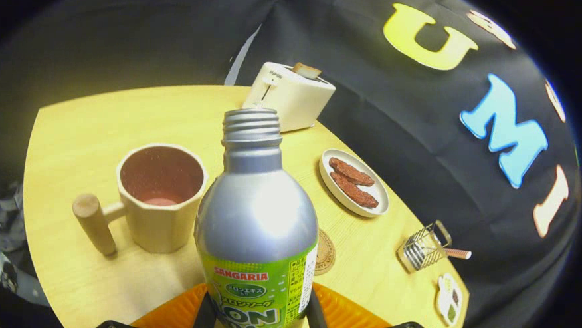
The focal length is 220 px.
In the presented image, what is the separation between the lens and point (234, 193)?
87mm

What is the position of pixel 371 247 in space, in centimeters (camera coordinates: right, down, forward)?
(15.7, 16.9, 36.0)

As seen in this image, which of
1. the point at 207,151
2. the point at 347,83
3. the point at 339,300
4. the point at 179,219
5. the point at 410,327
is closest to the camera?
the point at 410,327

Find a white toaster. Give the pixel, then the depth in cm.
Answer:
[290,94], 45.5 cm

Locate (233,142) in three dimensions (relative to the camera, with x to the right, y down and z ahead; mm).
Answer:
(-24, -11, 90)

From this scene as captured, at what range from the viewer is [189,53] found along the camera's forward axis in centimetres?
76.9

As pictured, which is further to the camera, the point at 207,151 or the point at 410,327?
the point at 207,151

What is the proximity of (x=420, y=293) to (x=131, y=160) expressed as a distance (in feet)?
1.81

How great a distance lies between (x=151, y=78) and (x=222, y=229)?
38.67 inches

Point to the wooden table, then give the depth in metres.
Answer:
(110, 285), 0.137 metres

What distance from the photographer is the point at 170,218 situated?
16.2 cm

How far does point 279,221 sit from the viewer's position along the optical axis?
0.275 feet

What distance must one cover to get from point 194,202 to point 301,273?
11.6 centimetres

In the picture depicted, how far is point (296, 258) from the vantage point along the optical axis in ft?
0.28

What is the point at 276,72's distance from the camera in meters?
0.45

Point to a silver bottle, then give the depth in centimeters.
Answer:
[256,233], 7.9 centimeters

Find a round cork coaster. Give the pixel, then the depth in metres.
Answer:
[324,253], 0.302 metres

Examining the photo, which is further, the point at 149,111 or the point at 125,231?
the point at 149,111

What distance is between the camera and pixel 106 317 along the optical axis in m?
0.10

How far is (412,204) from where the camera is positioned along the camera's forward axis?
2.154 feet

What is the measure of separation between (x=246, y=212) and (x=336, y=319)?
8.0cm

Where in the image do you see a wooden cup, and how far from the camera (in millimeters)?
(162, 195), 253 millimeters

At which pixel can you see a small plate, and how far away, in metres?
(353, 182), 0.479 metres
